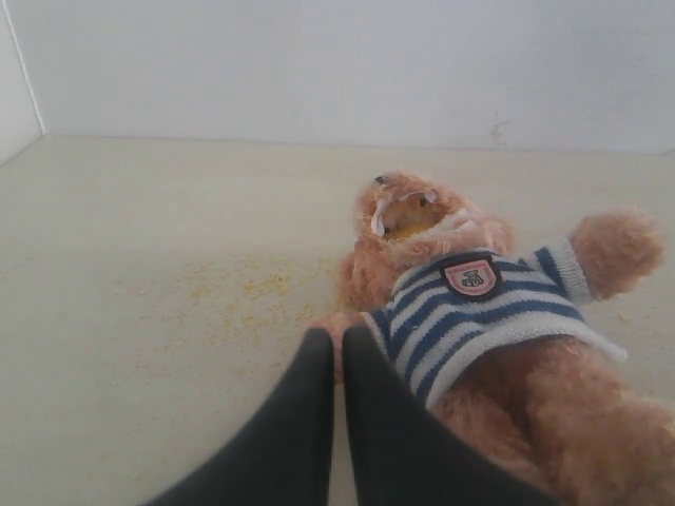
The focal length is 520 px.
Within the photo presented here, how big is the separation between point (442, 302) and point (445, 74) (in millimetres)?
375

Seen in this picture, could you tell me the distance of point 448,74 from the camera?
23.36 inches

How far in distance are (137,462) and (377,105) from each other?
0.462m

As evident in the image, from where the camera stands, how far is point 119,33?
1.952 feet

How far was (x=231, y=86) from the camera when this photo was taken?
2.046 ft

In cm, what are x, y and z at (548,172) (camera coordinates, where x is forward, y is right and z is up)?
(60.2, 24.6, 6.6)

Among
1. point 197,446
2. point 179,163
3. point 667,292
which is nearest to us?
point 197,446

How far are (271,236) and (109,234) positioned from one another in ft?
0.490

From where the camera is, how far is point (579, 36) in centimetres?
55.8

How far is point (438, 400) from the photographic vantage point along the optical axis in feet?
0.874

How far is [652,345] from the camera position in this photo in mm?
375

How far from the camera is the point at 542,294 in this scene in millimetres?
292

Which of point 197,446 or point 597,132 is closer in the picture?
point 197,446

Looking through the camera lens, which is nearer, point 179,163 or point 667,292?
point 667,292

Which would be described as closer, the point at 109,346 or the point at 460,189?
the point at 109,346

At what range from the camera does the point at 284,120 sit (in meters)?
0.645

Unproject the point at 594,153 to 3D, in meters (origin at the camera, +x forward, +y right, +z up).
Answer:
(0.640, 0.316, 0.093)

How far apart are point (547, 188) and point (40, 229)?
51.6 cm

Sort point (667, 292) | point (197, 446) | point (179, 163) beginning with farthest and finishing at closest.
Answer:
1. point (179, 163)
2. point (667, 292)
3. point (197, 446)

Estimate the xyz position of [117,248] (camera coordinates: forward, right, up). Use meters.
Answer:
(0.466, -0.194, -0.017)

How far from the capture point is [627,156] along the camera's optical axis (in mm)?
634

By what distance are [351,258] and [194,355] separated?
0.140 meters

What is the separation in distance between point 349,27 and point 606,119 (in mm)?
318
